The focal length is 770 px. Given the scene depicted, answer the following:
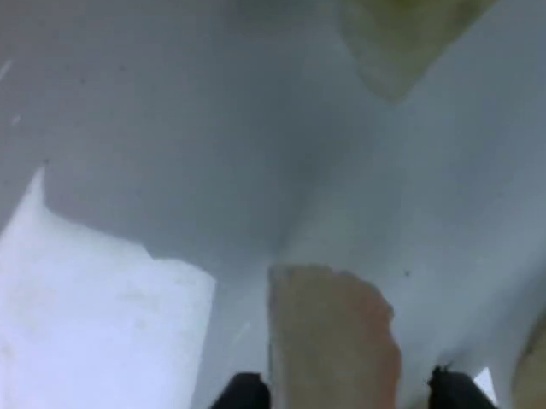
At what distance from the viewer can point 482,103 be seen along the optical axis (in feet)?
0.448

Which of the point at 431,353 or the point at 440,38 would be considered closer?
the point at 440,38

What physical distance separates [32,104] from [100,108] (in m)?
0.010

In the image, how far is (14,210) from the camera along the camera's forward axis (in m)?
0.133

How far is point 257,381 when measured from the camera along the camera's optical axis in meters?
0.110

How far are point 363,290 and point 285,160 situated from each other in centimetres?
2.8

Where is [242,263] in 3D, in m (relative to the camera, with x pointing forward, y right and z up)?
(0.142, -0.006, -0.011)

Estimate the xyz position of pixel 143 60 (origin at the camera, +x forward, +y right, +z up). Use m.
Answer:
(0.127, -0.021, 0.023)

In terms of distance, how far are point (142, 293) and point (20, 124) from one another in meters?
0.036

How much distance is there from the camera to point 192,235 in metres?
0.139

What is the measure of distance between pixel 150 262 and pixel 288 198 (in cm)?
2.7

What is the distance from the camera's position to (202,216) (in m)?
0.138

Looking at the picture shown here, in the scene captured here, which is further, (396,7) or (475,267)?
(475,267)

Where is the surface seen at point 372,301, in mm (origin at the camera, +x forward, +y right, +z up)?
(139, 18, -18)

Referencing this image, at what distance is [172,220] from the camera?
0.138 m

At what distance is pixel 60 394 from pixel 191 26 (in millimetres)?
72

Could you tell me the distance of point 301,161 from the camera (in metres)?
0.137

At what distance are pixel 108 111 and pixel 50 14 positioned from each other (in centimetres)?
1.8

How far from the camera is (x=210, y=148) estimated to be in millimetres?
134

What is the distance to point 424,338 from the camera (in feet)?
0.494
